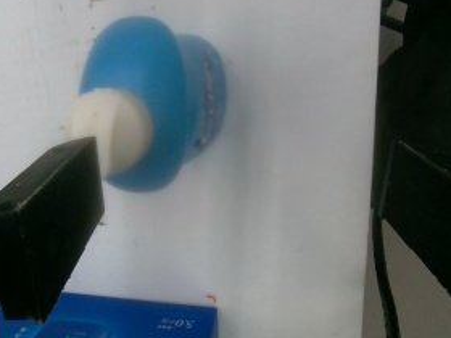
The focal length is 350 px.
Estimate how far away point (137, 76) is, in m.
0.147
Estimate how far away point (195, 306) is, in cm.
35.9
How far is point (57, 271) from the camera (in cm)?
7.7
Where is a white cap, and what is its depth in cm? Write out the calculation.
Pixel: (110, 116)
Edge pixels: (87, 93), (139, 160)
Size in pixels = √((139 - 87)² + (160 - 93)²) = 85 px
Physical size ≈ 3.2 cm
Depth = focal length × physical size / size in pixels = 350 × 3.2 / 85 = 13.2 cm
